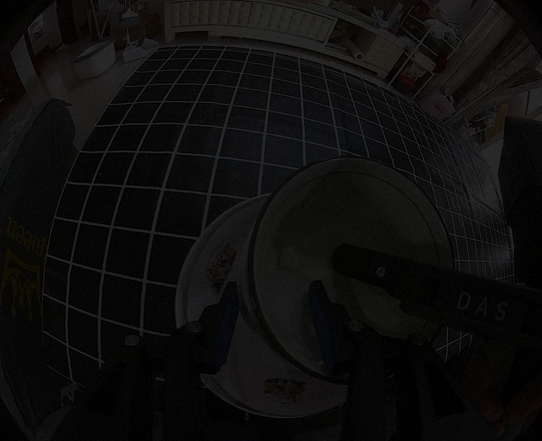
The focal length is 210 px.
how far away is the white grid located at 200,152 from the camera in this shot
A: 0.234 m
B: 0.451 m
A
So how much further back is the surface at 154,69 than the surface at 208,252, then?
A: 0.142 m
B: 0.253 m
A
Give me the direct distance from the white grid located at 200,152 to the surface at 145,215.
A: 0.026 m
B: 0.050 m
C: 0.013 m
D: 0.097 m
D
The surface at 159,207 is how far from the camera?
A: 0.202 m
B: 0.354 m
A
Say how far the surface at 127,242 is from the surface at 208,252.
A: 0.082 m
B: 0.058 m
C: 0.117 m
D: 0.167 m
C
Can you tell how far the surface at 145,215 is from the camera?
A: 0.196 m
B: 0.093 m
A
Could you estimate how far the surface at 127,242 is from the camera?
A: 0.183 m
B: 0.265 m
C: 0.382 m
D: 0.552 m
A
